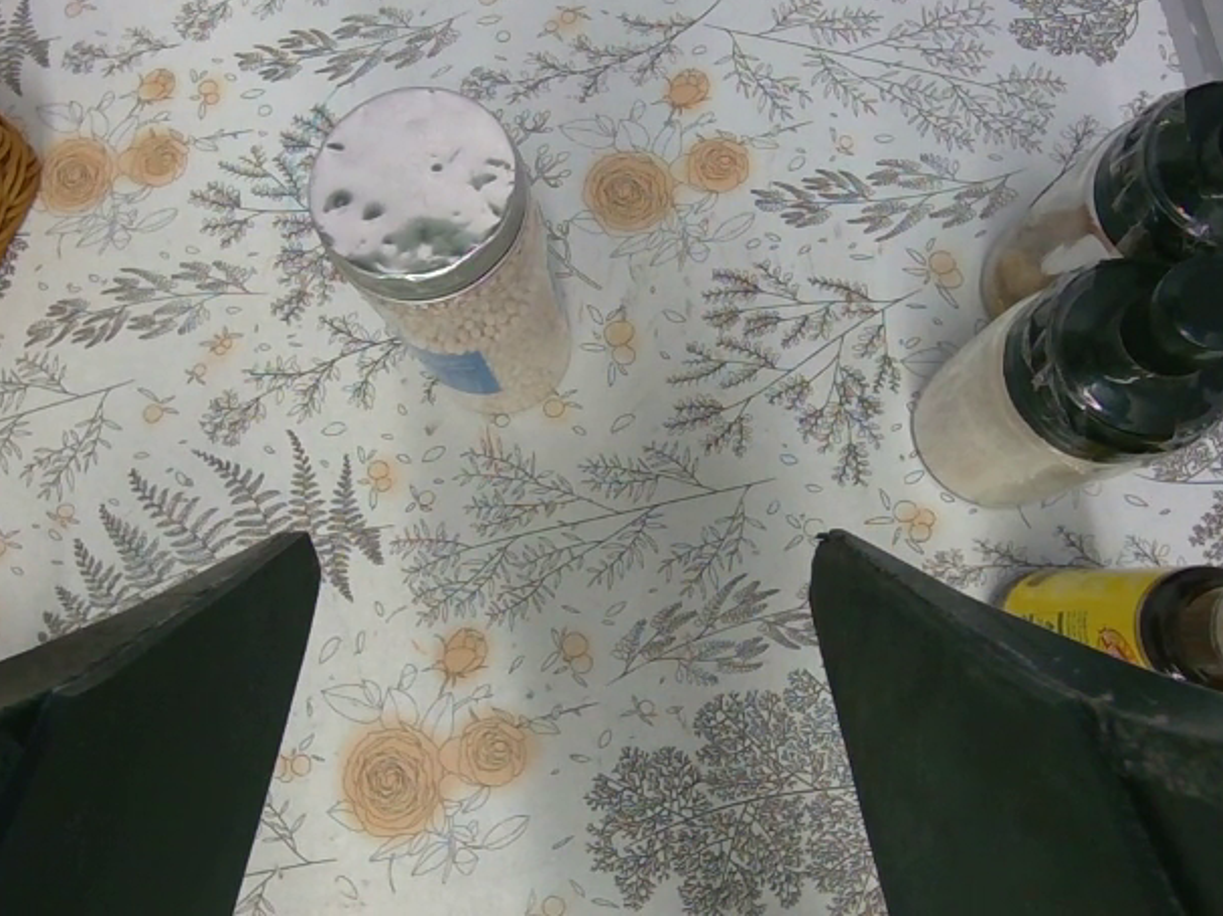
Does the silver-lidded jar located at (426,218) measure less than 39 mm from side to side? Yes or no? No.
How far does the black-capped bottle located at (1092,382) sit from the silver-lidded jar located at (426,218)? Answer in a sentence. From the silver-lidded jar located at (426,218) to the black-capped bottle located at (1092,382) it is 187 mm.
